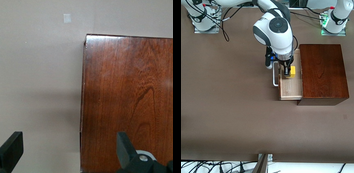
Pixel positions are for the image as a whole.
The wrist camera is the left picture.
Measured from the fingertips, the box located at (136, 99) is 26 centimetres away.
